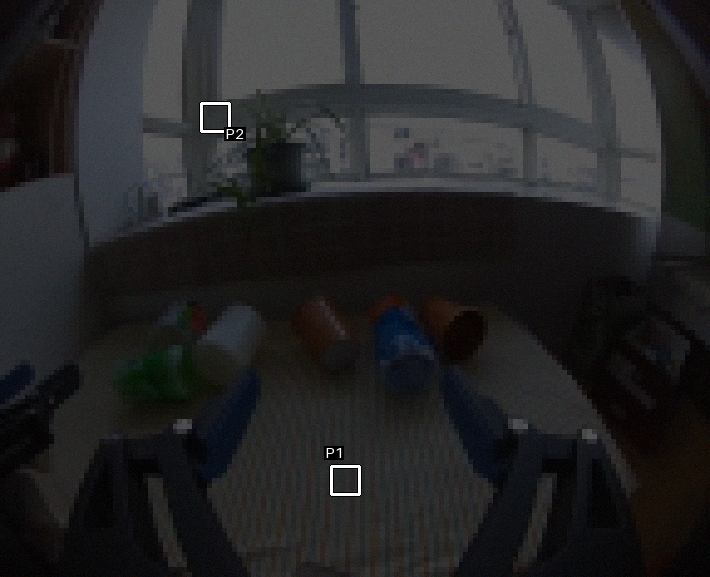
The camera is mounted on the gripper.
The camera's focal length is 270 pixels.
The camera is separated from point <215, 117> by 93cm.
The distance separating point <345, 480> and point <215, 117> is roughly 136cm.
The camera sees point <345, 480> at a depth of 20cm.
